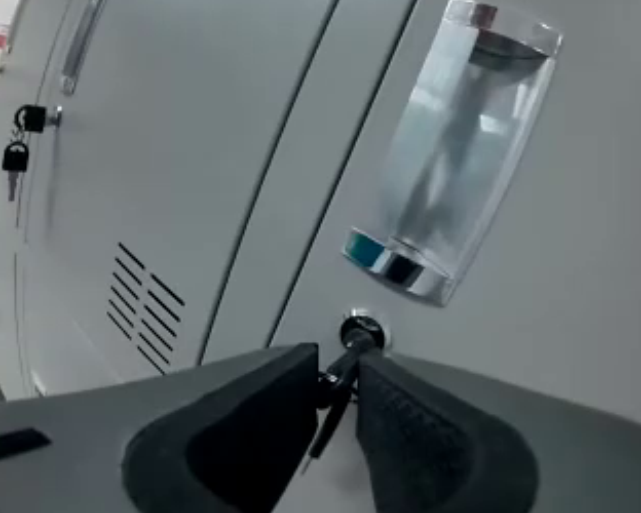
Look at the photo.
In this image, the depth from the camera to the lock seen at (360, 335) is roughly 11.7 centimeters.
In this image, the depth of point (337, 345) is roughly 12.4 centimeters.
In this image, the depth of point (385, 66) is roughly 9.6 centimeters.
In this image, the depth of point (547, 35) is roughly 7.1 centimeters.
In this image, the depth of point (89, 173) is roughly 18.5 centimeters.
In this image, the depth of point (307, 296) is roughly 12.6 centimeters.
